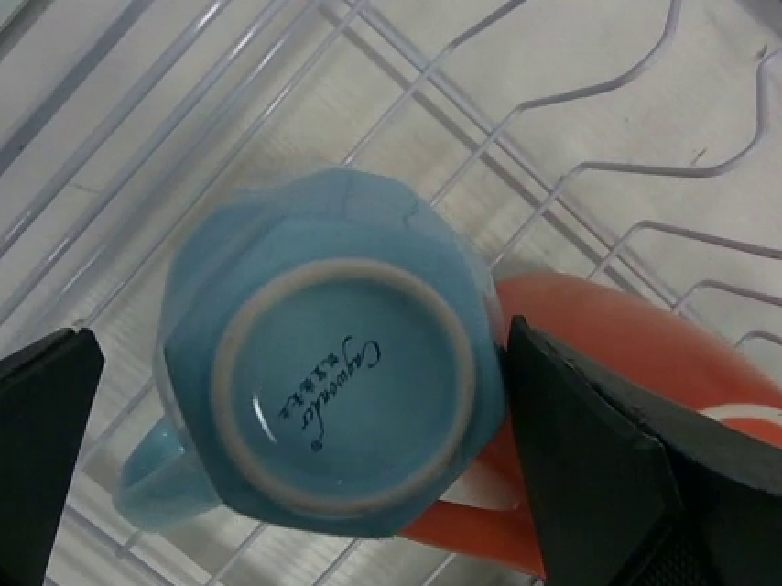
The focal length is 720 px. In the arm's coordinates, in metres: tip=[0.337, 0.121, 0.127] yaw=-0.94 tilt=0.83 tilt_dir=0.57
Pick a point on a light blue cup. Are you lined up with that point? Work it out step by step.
Light blue cup: at (330, 352)
Spot straight below the gripper: (292, 376)
Error right in the image ≈ 0.006 m
Error up in the image ≈ 0.008 m
Image right, in the arm's axes = (cos(yaw), sin(yaw)) = (cos(-0.94), sin(-0.94)) = (0.590, -0.808)
Image up, in the arm's axes = (-sin(yaw), cos(yaw)) = (0.808, 0.590)
Move = error right × image right + error up × image up = 0.006 × (0.590, -0.808) + 0.008 × (0.808, 0.590) = (0.010, 0.000) m
New position = tip + move = (0.337, 0.121) + (0.010, 0.000) = (0.347, 0.121) m
Length of the move = √(0.010² + 0.000²) = 0.010 m
Lined up (within 0.02 m)? 0.010 < 0.02, so yes
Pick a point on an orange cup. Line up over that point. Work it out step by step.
Orange cup: at (651, 365)
Spot straight below the gripper: (292, 376)
Error right in the image ≈ 0.078 m
Error up in the image ≈ 0.001 m
Image right, in the arm's axes = (cos(yaw), sin(yaw)) = (cos(-0.94), sin(-0.94)) = (0.590, -0.808)
Image up, in the arm's axes = (-sin(yaw), cos(yaw)) = (0.808, 0.590)
Move = error right × image right + error up × image up = 0.078 × (0.590, -0.808) + 0.001 × (0.808, 0.590) = (0.047, -0.062) m
New position = tip + move = (0.337, 0.121) + (0.047, -0.062) = (0.384, 0.059) m
Length of the move = √(0.047² + (-0.062)²) = 0.078 m
Lined up to begin with (within 0.02 m)? 0.078 ≥ 0.02, so no
